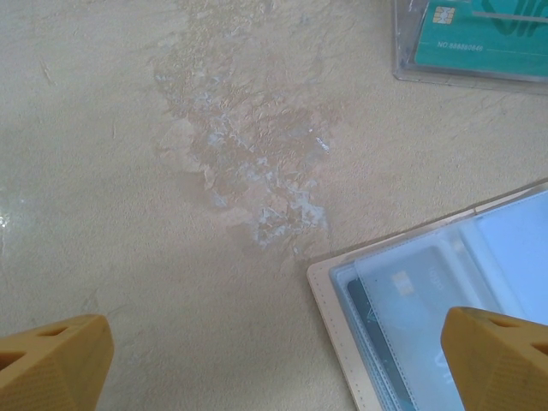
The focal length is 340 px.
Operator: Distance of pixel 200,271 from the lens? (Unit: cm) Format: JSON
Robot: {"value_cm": 17.4}
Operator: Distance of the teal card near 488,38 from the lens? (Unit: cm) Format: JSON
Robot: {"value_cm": 19.7}
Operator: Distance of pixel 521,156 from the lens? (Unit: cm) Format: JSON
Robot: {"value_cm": 19.9}
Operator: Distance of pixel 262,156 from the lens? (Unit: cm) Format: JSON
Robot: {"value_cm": 19.7}
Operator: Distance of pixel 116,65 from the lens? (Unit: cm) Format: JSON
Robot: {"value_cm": 21.8}
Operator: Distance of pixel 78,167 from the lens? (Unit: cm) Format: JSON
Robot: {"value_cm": 19.3}
